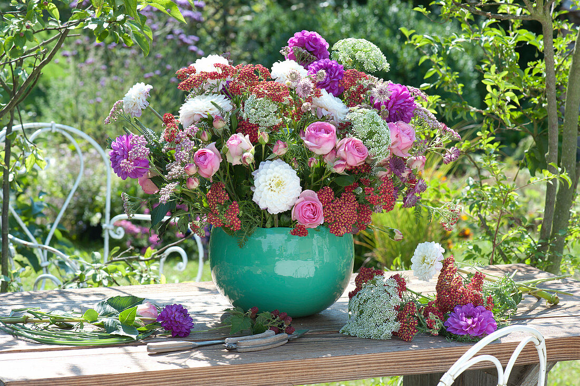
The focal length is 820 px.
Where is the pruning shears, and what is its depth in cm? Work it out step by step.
Pixel: (231, 342)
Edge pixels: (146, 348), (307, 332)
Apparent size = √((307 − 146)² + (348 − 332)²) = 162 px
Actual size ≈ 22.9 cm
Distance from the camera = focal length × actual size ÷ apparent size = 820 × 22.9 ÷ 162 = 115.9 cm
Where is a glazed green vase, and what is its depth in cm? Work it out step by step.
Pixel: (282, 269)
Edge pixels: (210, 267), (352, 270)
Apparent size = √((352 − 210)² + (270 − 267)²) = 142 px
Actual size ≈ 21.7 cm
Distance from the camera = focal length × actual size ÷ apparent size = 820 × 21.7 ÷ 142 = 125.3 cm
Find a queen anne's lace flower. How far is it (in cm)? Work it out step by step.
Pixel: (374, 310)
Edge pixels: (359, 337), (392, 278)
Apparent size = √((392 − 359)² + (337 − 278)²) = 68 px
Actual size ≈ 10.1 cm
Distance from the camera = focal length × actual size ÷ apparent size = 820 × 10.1 ÷ 68 = 121.8 cm
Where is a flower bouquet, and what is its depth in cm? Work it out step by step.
Pixel: (285, 144)
Edge pixels: (111, 153), (456, 135)
Apparent size = √((456 − 111)² + (153 − 135)²) = 345 px
Actual size ≈ 51.1 cm
Distance from the camera = focal length × actual size ÷ apparent size = 820 × 51.1 ÷ 345 = 121.5 cm
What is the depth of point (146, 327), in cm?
121.3
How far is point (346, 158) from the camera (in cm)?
115.5
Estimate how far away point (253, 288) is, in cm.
125.1
